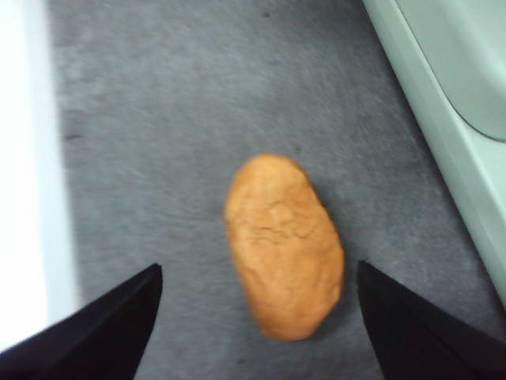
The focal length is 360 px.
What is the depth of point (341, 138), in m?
0.227
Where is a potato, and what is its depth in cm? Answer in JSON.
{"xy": [285, 244], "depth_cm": 16.0}
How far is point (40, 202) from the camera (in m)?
0.211
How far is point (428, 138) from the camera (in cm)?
19.7
